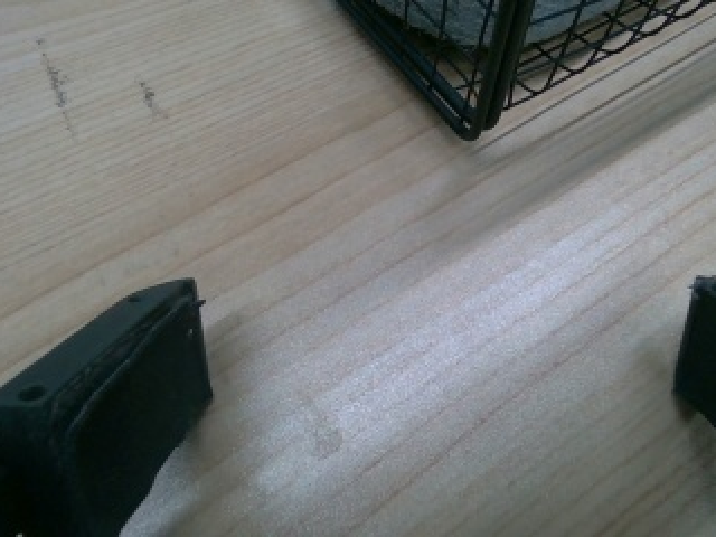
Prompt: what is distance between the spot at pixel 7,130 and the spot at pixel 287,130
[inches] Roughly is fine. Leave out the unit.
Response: 3

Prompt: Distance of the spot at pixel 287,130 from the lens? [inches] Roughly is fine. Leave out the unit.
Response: 5

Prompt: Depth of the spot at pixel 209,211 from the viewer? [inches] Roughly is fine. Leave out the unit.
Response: 5

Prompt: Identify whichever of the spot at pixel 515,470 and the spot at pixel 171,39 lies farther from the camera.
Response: spot at pixel 171,39

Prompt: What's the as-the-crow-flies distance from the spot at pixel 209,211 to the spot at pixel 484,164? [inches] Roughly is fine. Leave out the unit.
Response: 3

